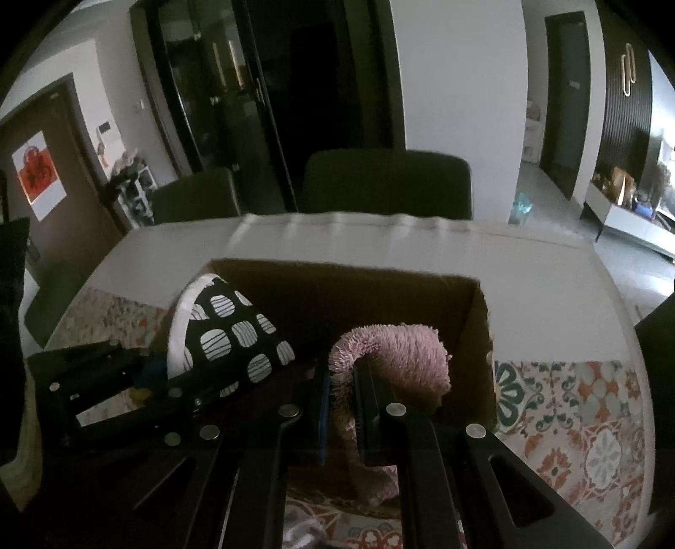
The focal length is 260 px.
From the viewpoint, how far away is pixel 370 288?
190 millimetres

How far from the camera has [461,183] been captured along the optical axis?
17.28 inches

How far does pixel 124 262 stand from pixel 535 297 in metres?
1.007

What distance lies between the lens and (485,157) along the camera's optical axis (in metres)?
1.008

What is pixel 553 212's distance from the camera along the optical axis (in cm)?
165.4

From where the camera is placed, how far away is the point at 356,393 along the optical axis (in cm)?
9.0

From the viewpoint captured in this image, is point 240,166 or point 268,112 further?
point 240,166

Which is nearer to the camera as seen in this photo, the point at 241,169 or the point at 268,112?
the point at 268,112

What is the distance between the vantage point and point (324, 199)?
0.543 metres

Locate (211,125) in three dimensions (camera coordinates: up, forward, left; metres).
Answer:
(1.083, 1.294, 0.854)

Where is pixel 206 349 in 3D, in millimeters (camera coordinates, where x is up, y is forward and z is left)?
(-32, 127, 74)

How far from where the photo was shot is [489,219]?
1253 millimetres

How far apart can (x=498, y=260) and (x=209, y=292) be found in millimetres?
413

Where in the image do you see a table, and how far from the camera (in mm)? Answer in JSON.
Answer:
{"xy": [548, 295], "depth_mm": 309}

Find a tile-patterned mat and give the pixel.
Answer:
[581,414]

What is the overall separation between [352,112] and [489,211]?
0.916 m

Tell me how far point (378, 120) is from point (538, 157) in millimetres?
2634

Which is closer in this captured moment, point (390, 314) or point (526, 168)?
point (390, 314)

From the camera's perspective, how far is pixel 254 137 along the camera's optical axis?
1333 millimetres

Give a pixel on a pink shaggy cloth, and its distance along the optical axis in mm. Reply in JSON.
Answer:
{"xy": [392, 359], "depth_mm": 116}
